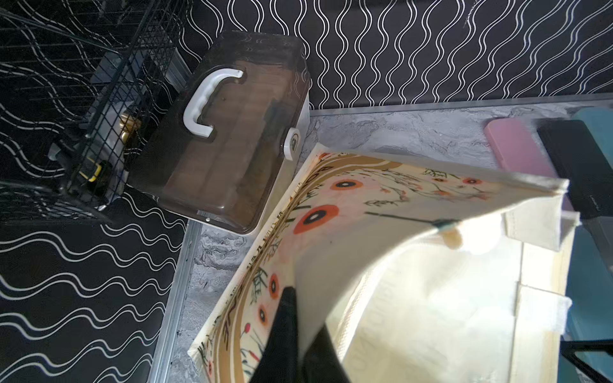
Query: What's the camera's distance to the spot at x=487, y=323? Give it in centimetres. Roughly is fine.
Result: 25 cm
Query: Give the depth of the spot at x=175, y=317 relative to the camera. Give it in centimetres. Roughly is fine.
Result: 43 cm
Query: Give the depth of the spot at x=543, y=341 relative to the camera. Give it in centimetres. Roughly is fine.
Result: 24 cm
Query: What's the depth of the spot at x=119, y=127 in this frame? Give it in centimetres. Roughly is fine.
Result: 19 cm
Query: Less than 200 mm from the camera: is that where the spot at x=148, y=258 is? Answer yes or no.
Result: No
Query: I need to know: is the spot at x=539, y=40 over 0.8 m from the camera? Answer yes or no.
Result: No
